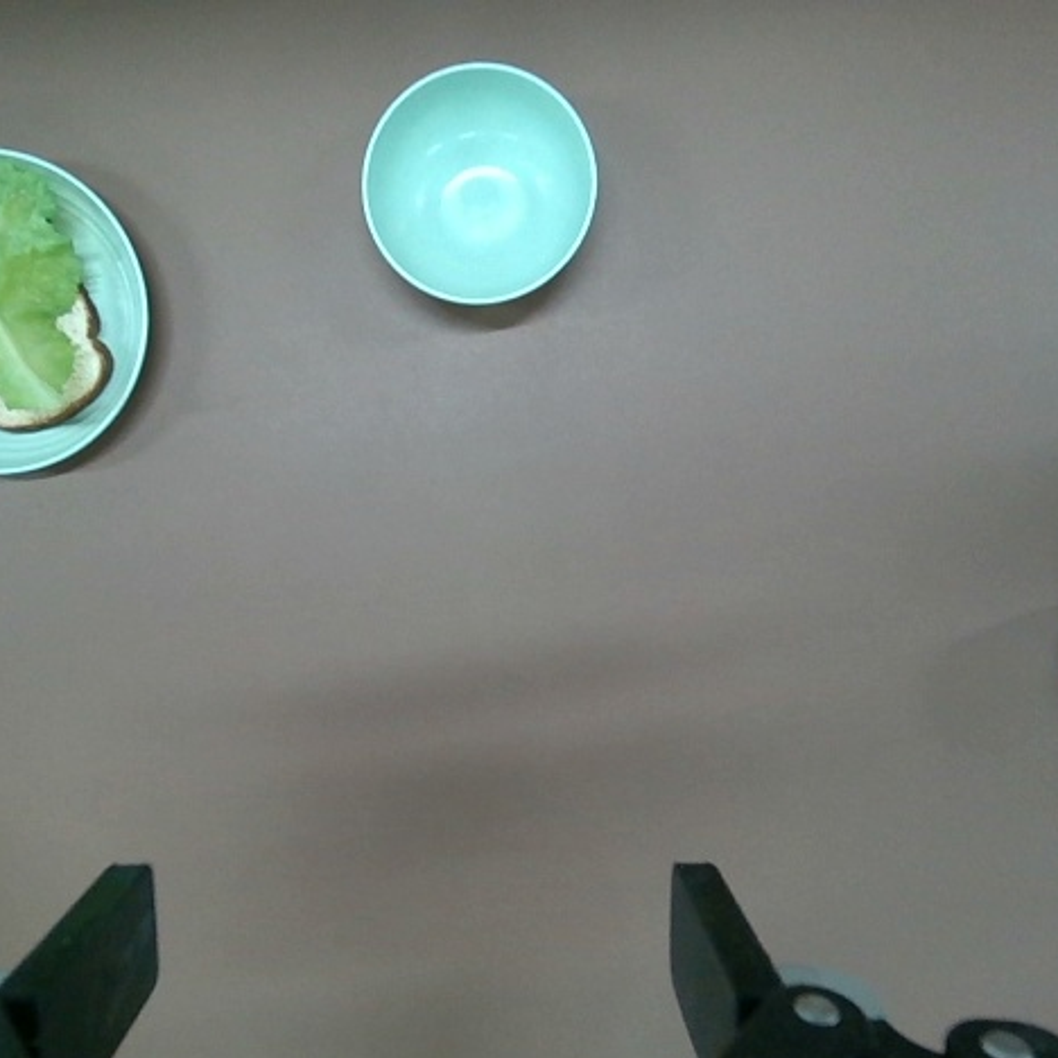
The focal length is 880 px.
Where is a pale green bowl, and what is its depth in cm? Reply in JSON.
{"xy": [480, 175], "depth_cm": 53.2}
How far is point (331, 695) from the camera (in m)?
0.579
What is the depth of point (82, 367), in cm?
54.2
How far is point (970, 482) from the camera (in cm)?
55.6
